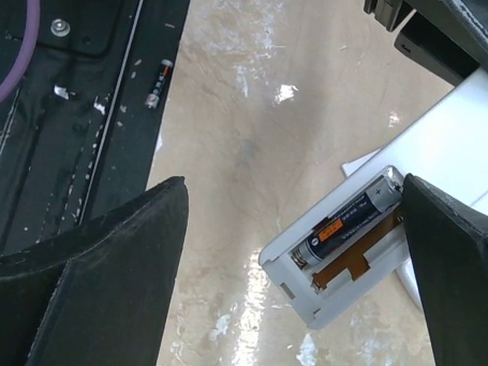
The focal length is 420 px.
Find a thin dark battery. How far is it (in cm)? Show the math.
Location: (166, 66)
Endpoints: (150, 107), (168, 60)
Size in the image = √((168 − 150)² + (107 − 60)²) = 50 px
Physical size ≈ 4.3 cm
Depth = focal length × physical size ÷ size in the image = 420 × 4.3 ÷ 50 = 36.1 cm
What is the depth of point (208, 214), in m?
0.32
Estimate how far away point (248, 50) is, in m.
0.36
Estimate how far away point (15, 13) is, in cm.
31.0
